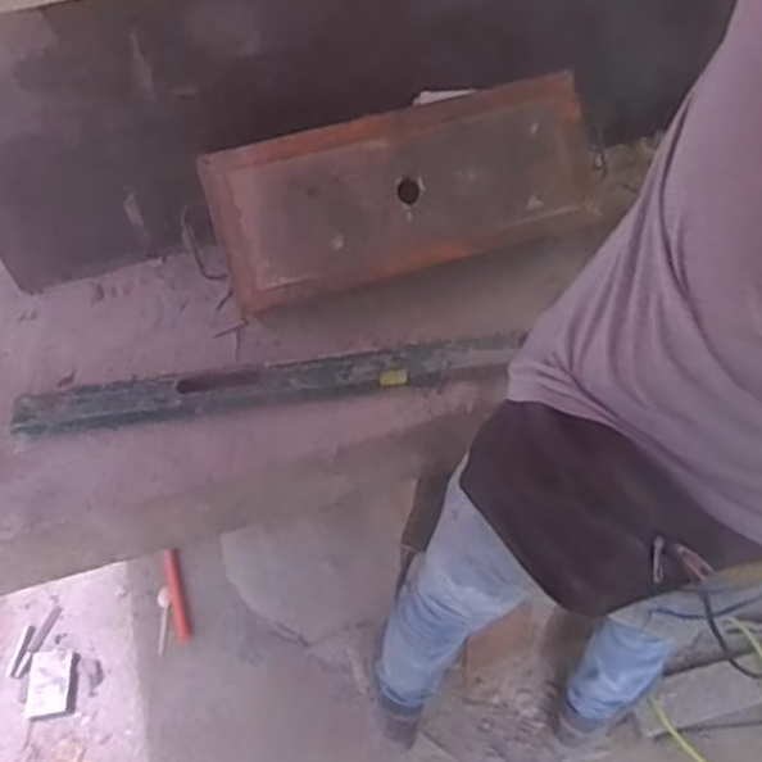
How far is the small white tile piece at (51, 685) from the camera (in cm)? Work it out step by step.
Edge pixels: (54, 649), (44, 718)
Physical size ≈ 14.2 cm
Size in the image = √((54 - 44)² + (718 - 649)²) = 70 px
Focal length ≈ 790 px
Depth = focal length · physical size / size in the image = 790 · 14.2 / 70 = 160.3 cm
